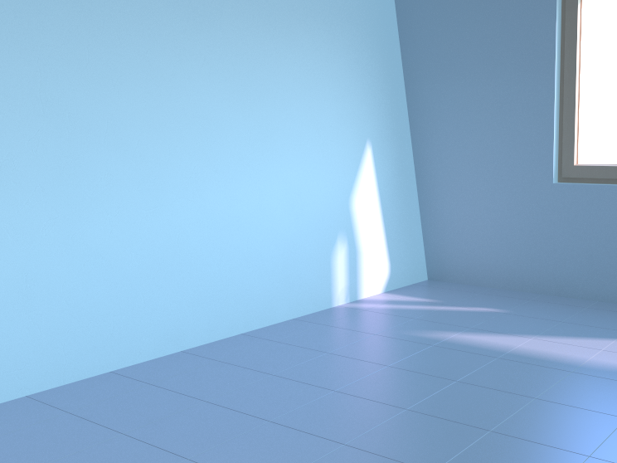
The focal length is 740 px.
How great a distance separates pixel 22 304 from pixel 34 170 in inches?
21.5

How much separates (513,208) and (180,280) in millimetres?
2253

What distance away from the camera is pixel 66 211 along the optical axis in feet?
10.4

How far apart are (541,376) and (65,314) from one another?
2.06 metres

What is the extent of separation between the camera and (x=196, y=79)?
3.70 m

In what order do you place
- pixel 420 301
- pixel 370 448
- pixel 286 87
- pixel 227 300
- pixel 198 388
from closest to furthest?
pixel 370 448, pixel 198 388, pixel 227 300, pixel 286 87, pixel 420 301

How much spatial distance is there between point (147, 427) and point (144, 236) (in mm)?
1027

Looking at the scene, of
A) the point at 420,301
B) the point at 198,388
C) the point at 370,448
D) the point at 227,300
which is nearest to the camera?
the point at 370,448

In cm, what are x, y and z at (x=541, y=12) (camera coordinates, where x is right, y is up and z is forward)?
(142, 133, 442)

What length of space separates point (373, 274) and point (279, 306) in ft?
2.78

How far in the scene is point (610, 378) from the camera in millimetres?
3053

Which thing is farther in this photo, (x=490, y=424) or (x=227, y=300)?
(x=227, y=300)

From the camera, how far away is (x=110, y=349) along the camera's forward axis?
3381mm

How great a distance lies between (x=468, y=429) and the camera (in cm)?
260

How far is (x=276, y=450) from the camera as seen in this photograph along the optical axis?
2484mm

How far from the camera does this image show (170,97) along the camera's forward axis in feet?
11.7

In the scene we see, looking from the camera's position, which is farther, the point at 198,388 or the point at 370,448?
the point at 198,388

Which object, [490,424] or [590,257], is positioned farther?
[590,257]

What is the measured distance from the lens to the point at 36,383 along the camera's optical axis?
124 inches

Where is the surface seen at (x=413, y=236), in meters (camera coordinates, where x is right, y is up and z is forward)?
(0.73, -0.03, 5.08)

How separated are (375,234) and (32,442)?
104 inches

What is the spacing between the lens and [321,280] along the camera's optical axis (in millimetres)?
4369

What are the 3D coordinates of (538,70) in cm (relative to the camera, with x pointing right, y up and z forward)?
(142, 99, 447)
